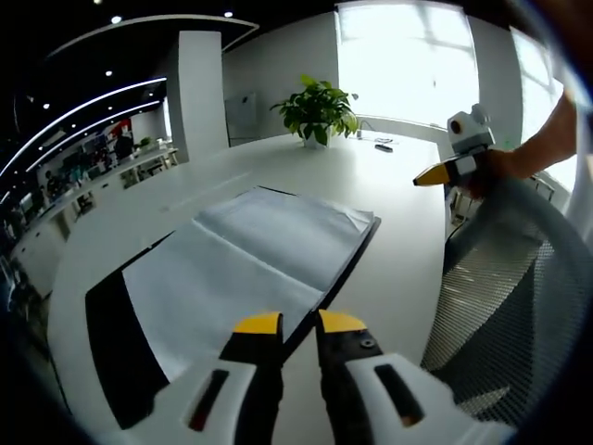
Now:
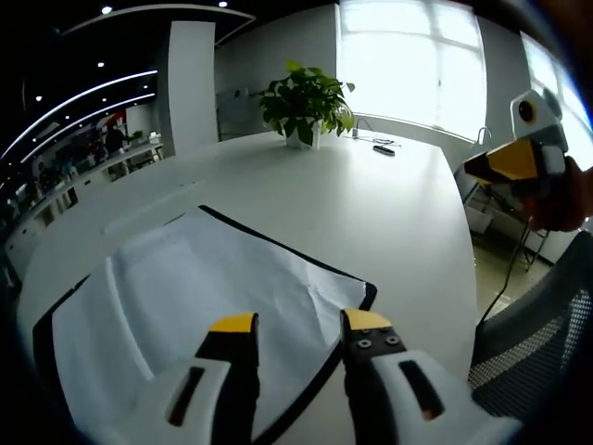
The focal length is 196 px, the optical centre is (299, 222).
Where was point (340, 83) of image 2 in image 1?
[346, 94]
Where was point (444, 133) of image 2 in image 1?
[439, 129]
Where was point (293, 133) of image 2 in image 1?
[310, 135]
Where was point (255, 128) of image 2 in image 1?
[263, 132]
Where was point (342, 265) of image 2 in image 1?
[360, 211]
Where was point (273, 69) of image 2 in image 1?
[277, 74]
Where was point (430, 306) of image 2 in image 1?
[413, 229]
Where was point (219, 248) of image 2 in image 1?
[285, 205]
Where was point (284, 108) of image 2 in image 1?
[302, 116]
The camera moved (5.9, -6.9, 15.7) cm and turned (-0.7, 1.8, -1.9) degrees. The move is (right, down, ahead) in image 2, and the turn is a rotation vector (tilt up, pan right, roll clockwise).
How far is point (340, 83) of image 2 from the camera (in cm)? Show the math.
In image 1: (346, 94)
Lens distortion: too large to triangulate
Depth ≈ 60.2 cm
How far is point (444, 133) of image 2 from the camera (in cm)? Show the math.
In image 1: (439, 129)
Lens distortion: too large to triangulate
Depth ≈ 147.0 cm
